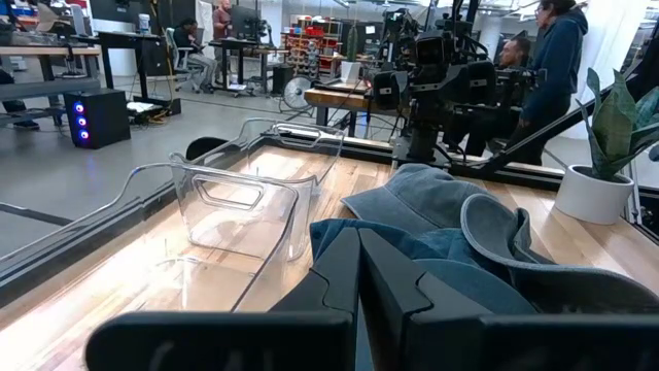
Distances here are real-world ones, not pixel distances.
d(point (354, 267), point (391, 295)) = 1 cm
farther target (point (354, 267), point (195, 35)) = point (195, 35)
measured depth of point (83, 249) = 36 cm
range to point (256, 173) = 66 cm
